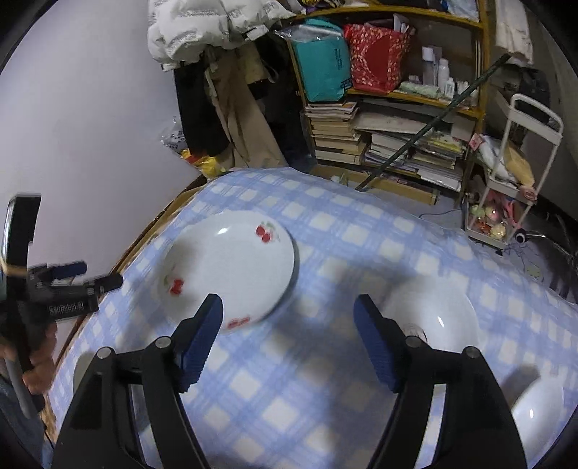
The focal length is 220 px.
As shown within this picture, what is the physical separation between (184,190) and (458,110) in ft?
4.351

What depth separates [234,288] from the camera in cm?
27.1

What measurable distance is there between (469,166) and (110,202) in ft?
5.115

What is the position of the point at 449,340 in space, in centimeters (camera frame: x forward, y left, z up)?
(16.6, -16.5, -10.4)

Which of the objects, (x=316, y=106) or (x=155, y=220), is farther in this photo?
(x=155, y=220)

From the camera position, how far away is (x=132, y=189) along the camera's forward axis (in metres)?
0.880

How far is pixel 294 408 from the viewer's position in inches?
6.57

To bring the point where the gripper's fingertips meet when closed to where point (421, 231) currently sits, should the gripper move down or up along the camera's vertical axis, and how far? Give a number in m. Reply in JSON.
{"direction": "up", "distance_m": 0.047}

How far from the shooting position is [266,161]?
3.290 ft

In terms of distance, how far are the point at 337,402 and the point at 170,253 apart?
11.22 inches

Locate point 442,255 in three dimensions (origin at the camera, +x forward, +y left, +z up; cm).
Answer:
(23.1, -19.3, -2.0)

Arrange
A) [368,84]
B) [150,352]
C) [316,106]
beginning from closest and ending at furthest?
[150,352]
[368,84]
[316,106]

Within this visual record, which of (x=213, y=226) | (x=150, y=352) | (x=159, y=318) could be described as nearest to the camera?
(x=150, y=352)

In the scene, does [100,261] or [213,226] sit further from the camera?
[100,261]

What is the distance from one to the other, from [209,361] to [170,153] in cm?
107.4

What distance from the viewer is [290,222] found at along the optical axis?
0.315 meters

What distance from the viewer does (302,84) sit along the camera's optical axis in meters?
0.713

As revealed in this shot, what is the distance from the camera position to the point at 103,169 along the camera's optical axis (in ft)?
2.355

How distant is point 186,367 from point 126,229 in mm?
1186

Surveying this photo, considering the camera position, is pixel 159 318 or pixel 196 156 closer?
pixel 159 318

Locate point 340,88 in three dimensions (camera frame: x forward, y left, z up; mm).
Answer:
(638, -185, 532)

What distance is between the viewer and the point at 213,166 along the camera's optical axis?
0.987 meters

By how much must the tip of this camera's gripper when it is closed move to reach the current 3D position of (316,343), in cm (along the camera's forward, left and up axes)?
(7.6, -2.7, -6.8)

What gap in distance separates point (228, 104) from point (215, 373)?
0.935 metres

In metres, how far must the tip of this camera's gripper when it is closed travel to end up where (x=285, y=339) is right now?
0.110

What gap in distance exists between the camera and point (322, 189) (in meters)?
0.361

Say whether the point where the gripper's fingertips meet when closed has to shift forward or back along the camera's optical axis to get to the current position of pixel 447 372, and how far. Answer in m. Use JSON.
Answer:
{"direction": "back", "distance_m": 0.075}
